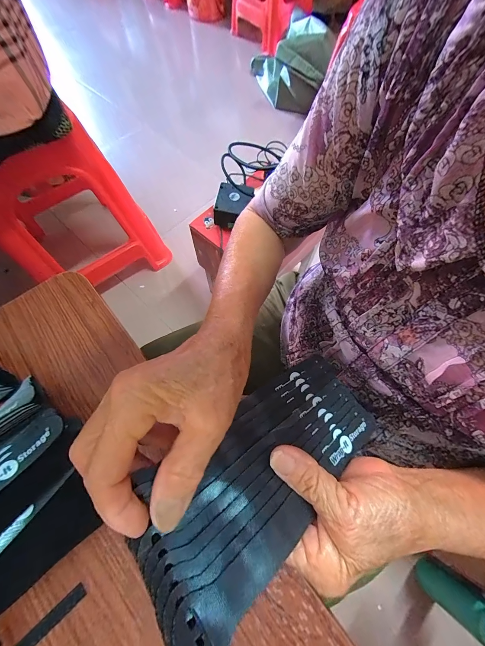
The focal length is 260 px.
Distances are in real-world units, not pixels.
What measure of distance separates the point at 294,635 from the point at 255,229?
33.6 centimetres

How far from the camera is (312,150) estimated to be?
0.695ft

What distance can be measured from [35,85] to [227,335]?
2.062ft

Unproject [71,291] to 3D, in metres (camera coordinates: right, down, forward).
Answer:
(-0.195, -0.037, 0.302)

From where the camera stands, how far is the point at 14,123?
1.423ft

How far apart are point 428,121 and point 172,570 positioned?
0.914 feet

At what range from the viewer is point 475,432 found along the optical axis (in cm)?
19.3

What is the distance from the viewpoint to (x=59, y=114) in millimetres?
477

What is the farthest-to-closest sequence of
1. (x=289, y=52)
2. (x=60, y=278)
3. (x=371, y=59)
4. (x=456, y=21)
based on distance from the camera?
1. (x=289, y=52)
2. (x=60, y=278)
3. (x=371, y=59)
4. (x=456, y=21)

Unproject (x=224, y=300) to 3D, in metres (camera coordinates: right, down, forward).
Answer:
(-0.014, -0.018, 0.203)

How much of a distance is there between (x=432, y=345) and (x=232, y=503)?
0.183 meters

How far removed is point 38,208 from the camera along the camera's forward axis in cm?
93.1

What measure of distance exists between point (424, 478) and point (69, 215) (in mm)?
1274

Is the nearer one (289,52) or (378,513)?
(378,513)

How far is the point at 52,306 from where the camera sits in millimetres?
295

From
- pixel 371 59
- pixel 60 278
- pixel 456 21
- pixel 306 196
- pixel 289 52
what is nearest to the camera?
pixel 456 21

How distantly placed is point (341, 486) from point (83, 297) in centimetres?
30.6

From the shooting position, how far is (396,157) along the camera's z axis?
0.552 feet

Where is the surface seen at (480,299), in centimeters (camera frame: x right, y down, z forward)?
(14.7, -1.5, 15.9)

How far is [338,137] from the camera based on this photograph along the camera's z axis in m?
0.190

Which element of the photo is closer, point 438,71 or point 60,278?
point 438,71

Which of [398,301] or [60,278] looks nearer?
[398,301]

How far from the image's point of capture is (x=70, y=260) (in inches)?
44.76
